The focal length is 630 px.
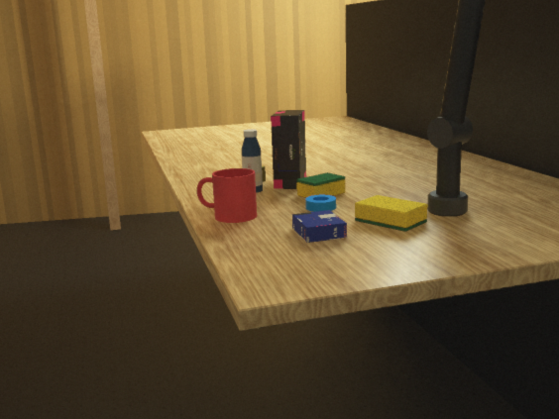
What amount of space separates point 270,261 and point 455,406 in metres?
0.985

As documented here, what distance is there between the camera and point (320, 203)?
1.206m

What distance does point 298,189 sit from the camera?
132.7cm

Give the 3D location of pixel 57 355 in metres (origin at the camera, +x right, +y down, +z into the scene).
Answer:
(-0.725, 0.477, 2.044)

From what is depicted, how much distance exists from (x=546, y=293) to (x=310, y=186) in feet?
2.145

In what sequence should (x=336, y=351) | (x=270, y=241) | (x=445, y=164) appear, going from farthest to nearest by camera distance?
1. (x=336, y=351)
2. (x=445, y=164)
3. (x=270, y=241)

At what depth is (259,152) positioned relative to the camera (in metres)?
1.360

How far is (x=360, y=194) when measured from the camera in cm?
132.7

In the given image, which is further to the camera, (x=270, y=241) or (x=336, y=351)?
(x=336, y=351)

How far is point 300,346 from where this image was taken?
80.45 inches

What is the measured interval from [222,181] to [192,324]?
3.908ft

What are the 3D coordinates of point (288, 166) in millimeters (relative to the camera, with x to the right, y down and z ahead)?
(21, -94, 1384)

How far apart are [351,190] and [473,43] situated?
16.67 inches

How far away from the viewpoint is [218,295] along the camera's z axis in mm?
2462

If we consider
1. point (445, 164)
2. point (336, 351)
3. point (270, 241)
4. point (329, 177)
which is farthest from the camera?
point (336, 351)

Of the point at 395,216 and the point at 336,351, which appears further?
the point at 336,351

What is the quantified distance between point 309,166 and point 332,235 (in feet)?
1.944

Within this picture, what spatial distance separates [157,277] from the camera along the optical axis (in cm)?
266.8

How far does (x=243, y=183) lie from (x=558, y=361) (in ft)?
2.931

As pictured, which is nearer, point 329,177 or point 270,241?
point 270,241

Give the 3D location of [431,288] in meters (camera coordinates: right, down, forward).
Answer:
(0.211, 0.110, 0.869)

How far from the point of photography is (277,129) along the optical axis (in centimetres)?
136.5

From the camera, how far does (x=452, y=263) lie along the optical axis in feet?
3.025
